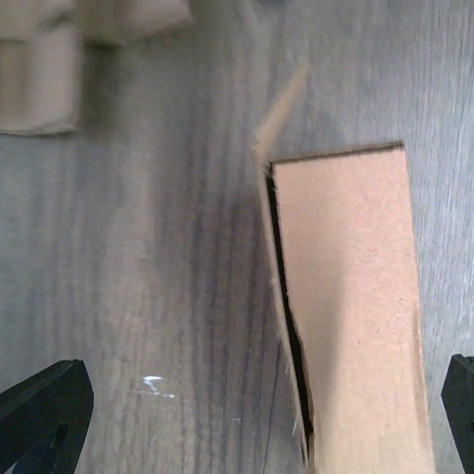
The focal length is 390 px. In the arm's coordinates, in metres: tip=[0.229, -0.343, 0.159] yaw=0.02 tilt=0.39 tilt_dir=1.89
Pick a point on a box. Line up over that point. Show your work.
Box: at (335, 207)
Going straight down, the gripper lands at: (285, 320)
Gap right in the image ≈ 0.019 m
Gap up in the image ≈ 0.044 m
Image right, in the arm's axes = (cos(yaw), sin(yaw)) = (cos(0.02), sin(0.02)) = (1.000, 0.020)
Image up, in the arm's axes = (-sin(yaw), cos(yaw)) = (-0.020, 1.000)
Move = gap right · image right + gap up · image up = 0.019 · (1.000, 0.020) + 0.044 · (-0.020, 1.000) = (0.018, 0.044) m
New position = tip + move = (0.229, -0.343) + (0.018, 0.044) = (0.247, -0.299) m
Length of the move = √(0.018² + 0.044²) = 0.048 m
Already lined up (within 0.02 m)? 0.048 ≥ 0.02, so no
